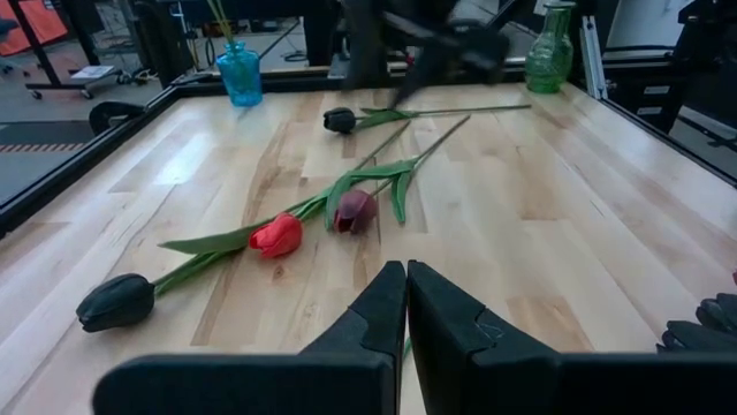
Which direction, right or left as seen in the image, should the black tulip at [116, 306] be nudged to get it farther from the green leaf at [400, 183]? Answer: left
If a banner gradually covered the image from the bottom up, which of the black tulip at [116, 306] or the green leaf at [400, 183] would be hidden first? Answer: the black tulip
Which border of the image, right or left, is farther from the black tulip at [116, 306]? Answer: right
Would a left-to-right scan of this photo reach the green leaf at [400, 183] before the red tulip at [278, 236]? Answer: no
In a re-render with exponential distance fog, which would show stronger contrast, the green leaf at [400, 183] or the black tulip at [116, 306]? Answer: the black tulip
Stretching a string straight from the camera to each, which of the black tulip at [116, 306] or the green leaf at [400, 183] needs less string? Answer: the black tulip
